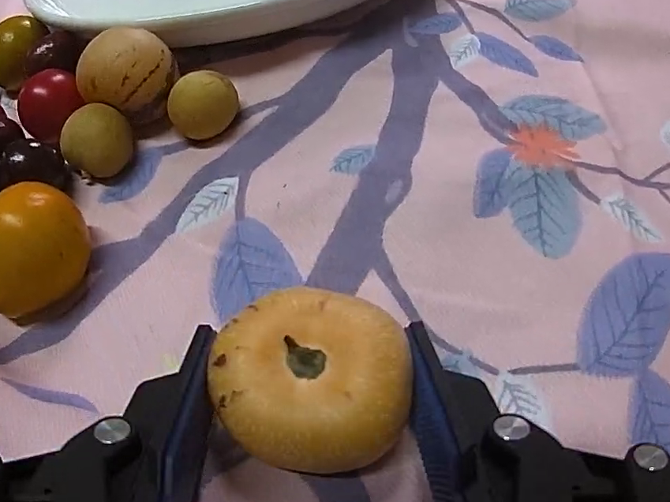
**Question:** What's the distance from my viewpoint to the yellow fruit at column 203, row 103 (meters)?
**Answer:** The yellow fruit at column 203, row 103 lies at roughly 0.16 m from the camera.

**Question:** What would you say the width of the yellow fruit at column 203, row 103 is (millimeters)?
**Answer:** From the image, the width of the yellow fruit at column 203, row 103 is estimated at 26 mm.

